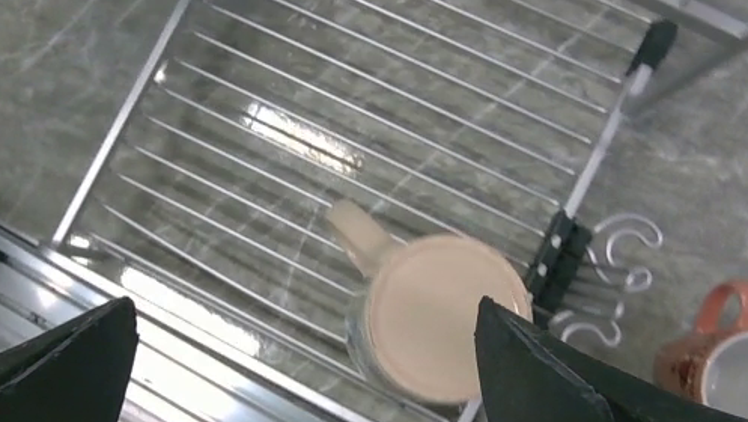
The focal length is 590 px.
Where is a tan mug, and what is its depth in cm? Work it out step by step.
Pixel: (410, 321)
Edge pixels: (392, 386), (438, 235)
Apparent size = sqrt((438 - 392)^2 + (386 - 235)^2) = 158 px
Actual size ≈ 7.1 cm
Depth = focal length * actual size / apparent size = 590 * 7.1 / 158 = 26.5 cm
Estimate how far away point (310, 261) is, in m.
0.454
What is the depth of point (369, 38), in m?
0.463
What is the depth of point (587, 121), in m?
0.443
